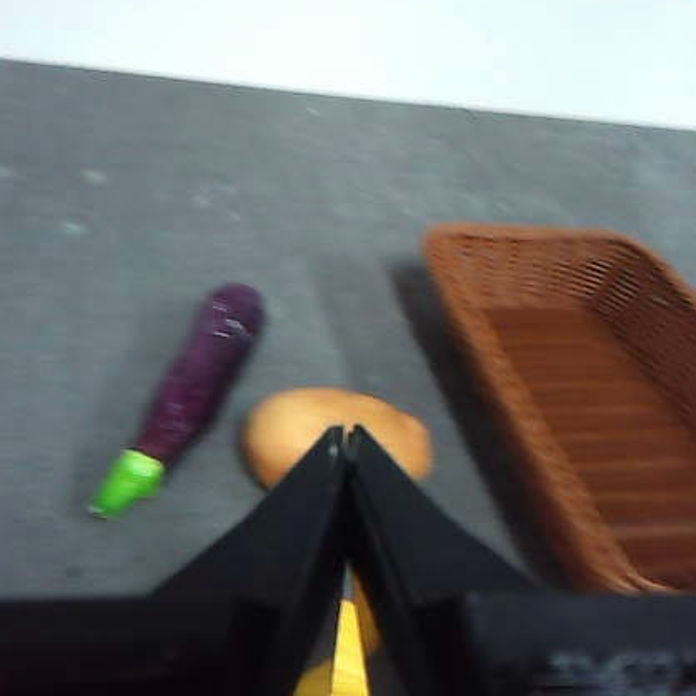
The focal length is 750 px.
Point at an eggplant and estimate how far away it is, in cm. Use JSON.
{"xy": [185, 392], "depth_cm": 38.7}
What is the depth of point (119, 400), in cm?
41.9
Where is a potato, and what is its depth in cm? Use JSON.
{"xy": [290, 428], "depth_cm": 36.3}
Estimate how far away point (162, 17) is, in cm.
71.7
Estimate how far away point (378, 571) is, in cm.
9.2
